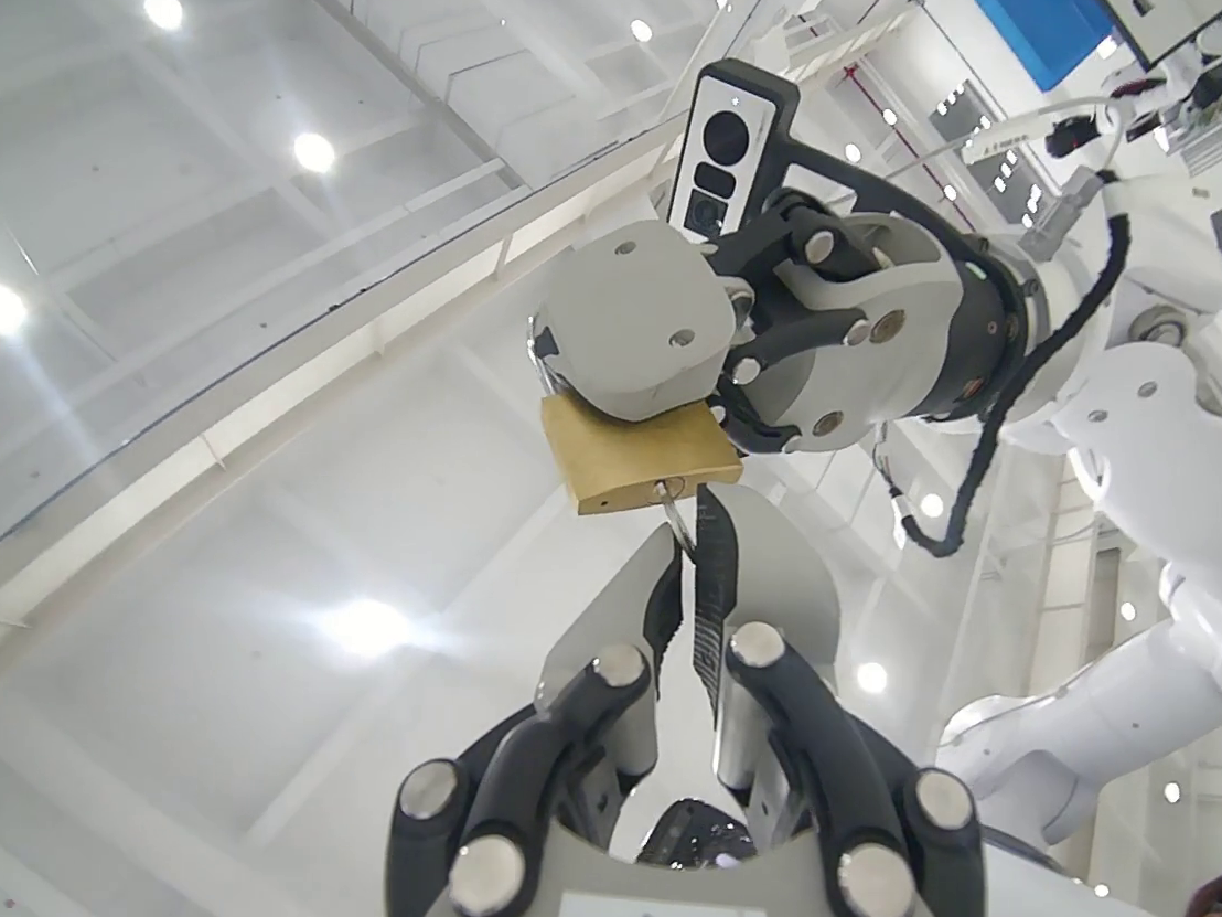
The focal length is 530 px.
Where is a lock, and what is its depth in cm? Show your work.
Position in the image: (641, 454)
Edges: (554, 458), (722, 432)
Apparent size = sqrt((722 - 554)^2 + (458 - 432)^2) = 170 px
Real size: about 4.1 cm
Distance = focal length * real size / apparent size = 530 * 4.1 / 170 = 12.8 cm
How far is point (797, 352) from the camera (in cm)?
13.3
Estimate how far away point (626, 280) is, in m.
0.130
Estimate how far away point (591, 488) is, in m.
0.120
